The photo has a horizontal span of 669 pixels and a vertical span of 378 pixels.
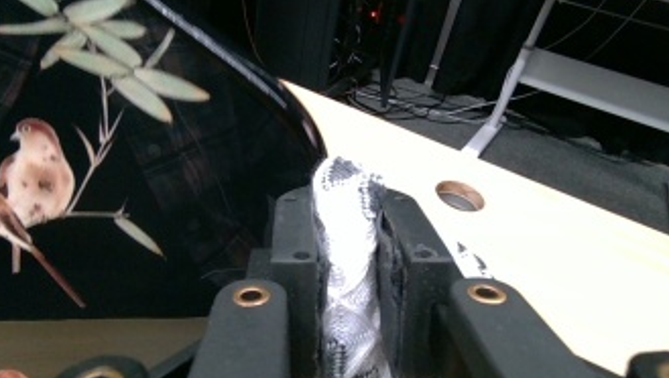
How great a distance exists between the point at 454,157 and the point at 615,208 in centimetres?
150.8

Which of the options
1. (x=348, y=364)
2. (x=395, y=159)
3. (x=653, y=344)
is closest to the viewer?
(x=348, y=364)

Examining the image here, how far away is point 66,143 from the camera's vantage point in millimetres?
134

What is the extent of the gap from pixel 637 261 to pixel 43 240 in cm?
46.7

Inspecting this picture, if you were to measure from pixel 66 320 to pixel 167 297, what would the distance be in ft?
0.133

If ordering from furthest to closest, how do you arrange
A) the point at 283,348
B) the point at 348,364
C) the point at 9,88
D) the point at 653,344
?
1. the point at 653,344
2. the point at 9,88
3. the point at 348,364
4. the point at 283,348

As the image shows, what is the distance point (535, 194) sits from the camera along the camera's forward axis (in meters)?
0.478

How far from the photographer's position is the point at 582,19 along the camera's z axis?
177.0cm

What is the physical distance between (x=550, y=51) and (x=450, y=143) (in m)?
0.530

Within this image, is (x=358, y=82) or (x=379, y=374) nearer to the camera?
(x=379, y=374)

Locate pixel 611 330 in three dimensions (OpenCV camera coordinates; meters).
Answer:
(0.209, 0.107, 0.346)

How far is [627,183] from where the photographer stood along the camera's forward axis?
1866 mm

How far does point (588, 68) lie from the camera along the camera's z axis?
5.793 ft

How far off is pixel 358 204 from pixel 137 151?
0.083 meters

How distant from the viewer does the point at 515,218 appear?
1.435 feet

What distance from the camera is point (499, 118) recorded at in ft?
6.408

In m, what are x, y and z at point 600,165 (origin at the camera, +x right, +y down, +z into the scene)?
(1.122, -0.098, 1.936)

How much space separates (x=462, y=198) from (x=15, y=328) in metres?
0.383

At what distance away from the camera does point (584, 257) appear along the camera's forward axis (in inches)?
16.14

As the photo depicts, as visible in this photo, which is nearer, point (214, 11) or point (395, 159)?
point (395, 159)

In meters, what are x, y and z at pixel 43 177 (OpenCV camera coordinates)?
(-0.094, -0.004, 0.137)

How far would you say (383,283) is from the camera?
88 mm

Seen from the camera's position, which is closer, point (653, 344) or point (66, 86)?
point (66, 86)
